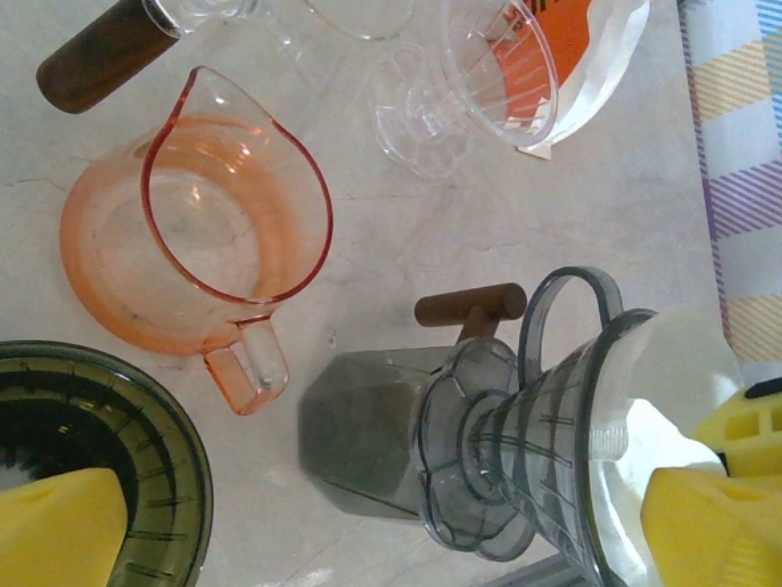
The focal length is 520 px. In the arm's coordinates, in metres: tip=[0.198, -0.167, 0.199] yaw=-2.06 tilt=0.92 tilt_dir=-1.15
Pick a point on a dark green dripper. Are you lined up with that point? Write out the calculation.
Dark green dripper: at (80, 430)
Where the gripper would land, going straight down: (184, 462)
Error right in the image: about -0.026 m
Error up in the image: about 0.011 m
Image right, in the arm's axes = (cos(yaw), sin(yaw)) = (cos(-2.06), sin(-2.06)) = (-0.470, -0.883)
Image up, in the arm's axes = (-sin(yaw), cos(yaw)) = (0.883, -0.470)
Move = error right * image right + error up * image up = -0.026 * (-0.470, -0.883) + 0.011 * (0.883, -0.470) = (0.022, 0.018) m
Goal = tip + move = (0.198, -0.167) + (0.022, 0.018) = (0.220, -0.149) m
Length of the move = sqrt(0.022^2 + 0.018^2) = 0.028 m
Lined up (within 0.02 m)? 0.028 >= 0.02, so no
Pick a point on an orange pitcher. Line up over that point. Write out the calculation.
Orange pitcher: at (187, 245)
Where the gripper would land, going straight down: (184, 462)
Error right in the image: about 0.019 m
Error up in the image: about 0.100 m
Image right, in the arm's axes = (cos(yaw), sin(yaw)) = (cos(-2.06), sin(-2.06)) = (-0.470, -0.883)
Image up, in the arm's axes = (-sin(yaw), cos(yaw)) = (0.883, -0.470)
Move = error right * image right + error up * image up = 0.019 * (-0.470, -0.883) + 0.100 * (0.883, -0.470) = (0.079, -0.064) m
Goal = tip + move = (0.198, -0.167) + (0.079, -0.064) = (0.277, -0.231) m
Length of the move = sqrt(0.079^2 + (-0.064)^2) = 0.102 m
Lined up already (within 0.02 m)? 0.102 >= 0.02, so no
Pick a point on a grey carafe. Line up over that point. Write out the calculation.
Grey carafe: at (360, 437)
Where the gripper would land, going straight down: (184, 462)
Error right in the image: about 0.087 m
Error up in the image: about 0.005 m
Image right, in the arm's axes = (cos(yaw), sin(yaw)) = (cos(-2.06), sin(-2.06)) = (-0.470, -0.883)
Image up, in the arm's axes = (-sin(yaw), cos(yaw)) = (0.883, -0.470)
Move = error right * image right + error up * image up = 0.087 * (-0.470, -0.883) + 0.005 * (0.883, -0.470) = (-0.036, -0.079) m
Goal = tip + move = (0.198, -0.167) + (-0.036, -0.079) = (0.162, -0.246) m
Length of the move = sqrt((-0.036)^2 + (-0.079)^2) = 0.087 m
Lined up already (within 0.02 m)? 0.087 >= 0.02, so no
